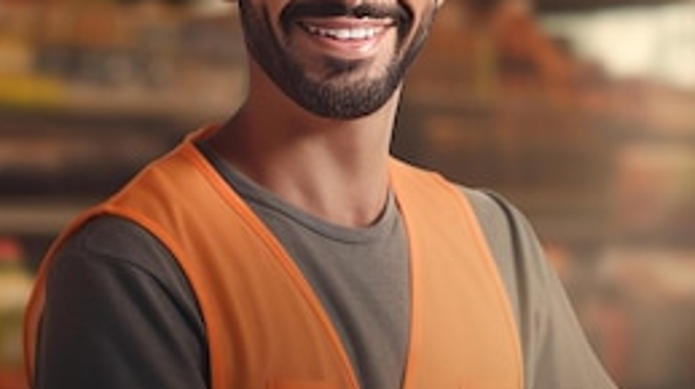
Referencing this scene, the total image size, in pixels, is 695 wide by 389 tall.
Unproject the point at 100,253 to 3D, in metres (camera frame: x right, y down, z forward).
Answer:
(-0.21, 0.05, 1.56)

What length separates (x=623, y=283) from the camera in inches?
248

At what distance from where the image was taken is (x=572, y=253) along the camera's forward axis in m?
6.47

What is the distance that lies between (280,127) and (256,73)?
0.19 ft

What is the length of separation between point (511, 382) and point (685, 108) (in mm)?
5261

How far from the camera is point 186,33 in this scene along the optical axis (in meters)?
5.53

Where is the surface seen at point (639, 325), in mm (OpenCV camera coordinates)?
(1004, 451, 6201)

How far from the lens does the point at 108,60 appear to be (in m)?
5.33

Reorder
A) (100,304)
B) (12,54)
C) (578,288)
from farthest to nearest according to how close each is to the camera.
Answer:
(578,288) > (12,54) > (100,304)

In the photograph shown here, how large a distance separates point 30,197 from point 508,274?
3.45 m

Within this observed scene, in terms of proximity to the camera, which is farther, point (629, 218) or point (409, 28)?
point (629, 218)

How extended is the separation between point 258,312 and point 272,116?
200 mm

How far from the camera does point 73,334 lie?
1.54 meters

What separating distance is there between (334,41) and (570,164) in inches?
189

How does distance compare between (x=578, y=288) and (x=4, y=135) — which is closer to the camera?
(x=4, y=135)

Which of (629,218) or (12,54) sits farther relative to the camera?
(629,218)

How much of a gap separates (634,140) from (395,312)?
5.02 meters

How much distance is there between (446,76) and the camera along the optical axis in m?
6.04

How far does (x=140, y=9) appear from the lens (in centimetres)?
565

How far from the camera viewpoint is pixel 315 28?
1.68 metres

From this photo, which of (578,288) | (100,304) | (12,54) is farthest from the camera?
(578,288)

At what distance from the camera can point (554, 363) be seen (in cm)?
186

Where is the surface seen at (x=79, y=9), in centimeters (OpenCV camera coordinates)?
(-80, -55, 537)
